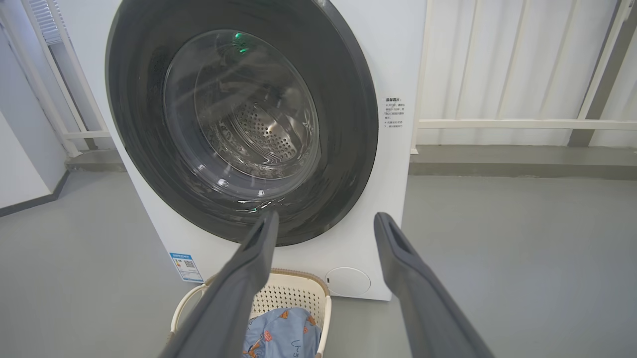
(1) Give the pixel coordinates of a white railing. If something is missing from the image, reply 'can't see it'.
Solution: (522,125)
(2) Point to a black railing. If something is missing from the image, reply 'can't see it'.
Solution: can't see it
